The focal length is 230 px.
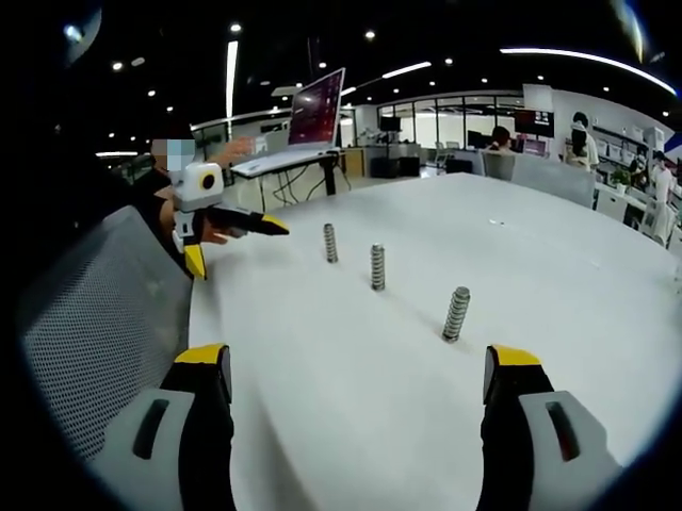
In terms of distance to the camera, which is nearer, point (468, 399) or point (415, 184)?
point (468, 399)

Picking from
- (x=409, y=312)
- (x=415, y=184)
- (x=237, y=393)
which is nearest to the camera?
(x=237, y=393)

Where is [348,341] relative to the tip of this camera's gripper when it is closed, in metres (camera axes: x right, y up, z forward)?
(-0.006, -0.023, 0.074)

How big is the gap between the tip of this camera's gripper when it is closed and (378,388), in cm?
5.6

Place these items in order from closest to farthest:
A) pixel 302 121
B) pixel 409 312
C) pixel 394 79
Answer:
pixel 409 312, pixel 302 121, pixel 394 79

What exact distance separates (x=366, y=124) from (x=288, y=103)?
209.7 cm

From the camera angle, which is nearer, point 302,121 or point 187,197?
point 187,197

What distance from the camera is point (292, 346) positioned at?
0.197m

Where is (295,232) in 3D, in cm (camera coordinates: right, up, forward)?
(-11.4, 3.8, 45.8)

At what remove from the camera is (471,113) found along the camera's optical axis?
412.9 centimetres

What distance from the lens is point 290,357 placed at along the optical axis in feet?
0.608

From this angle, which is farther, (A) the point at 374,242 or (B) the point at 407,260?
(A) the point at 374,242

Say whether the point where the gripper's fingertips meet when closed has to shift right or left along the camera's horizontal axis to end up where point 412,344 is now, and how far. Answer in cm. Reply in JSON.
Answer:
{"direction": "right", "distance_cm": 5.3}

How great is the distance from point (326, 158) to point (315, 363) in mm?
507

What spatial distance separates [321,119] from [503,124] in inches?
207.78

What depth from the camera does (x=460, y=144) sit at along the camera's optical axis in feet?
15.259

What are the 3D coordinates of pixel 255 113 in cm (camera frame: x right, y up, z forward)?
(-244.6, 352.7, 464.6)

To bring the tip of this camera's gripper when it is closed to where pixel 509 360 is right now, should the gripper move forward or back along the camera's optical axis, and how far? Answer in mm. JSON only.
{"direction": "back", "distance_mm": 64}

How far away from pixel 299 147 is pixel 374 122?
17.902ft

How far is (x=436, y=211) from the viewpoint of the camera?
1.676 ft

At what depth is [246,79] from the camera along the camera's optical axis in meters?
3.294

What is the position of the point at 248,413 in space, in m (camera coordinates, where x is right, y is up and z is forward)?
(-0.080, -0.128, 0.130)

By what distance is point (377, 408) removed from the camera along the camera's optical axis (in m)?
0.136

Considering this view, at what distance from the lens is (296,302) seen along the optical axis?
10.09 inches

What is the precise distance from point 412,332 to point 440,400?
0.077 m

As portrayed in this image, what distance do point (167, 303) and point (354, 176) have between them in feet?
17.087

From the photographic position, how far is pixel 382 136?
16.219 ft
